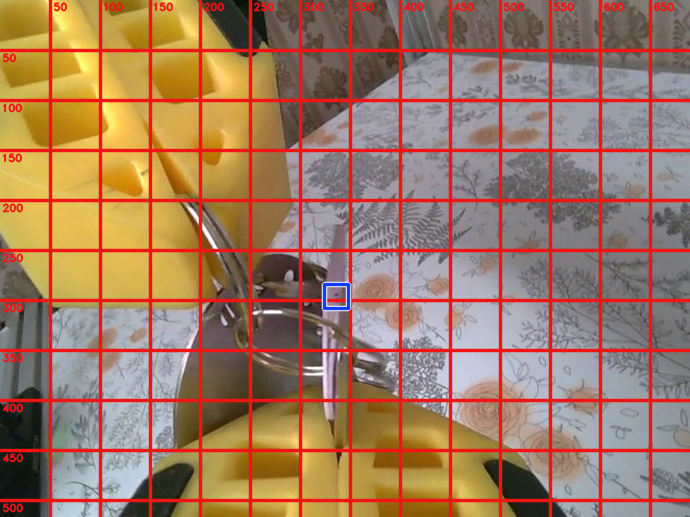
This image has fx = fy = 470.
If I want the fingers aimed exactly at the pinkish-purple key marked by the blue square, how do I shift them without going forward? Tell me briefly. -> Move 0.000 m left and 0.023 m up.
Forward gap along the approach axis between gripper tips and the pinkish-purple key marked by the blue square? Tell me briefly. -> It's 0.005 m.
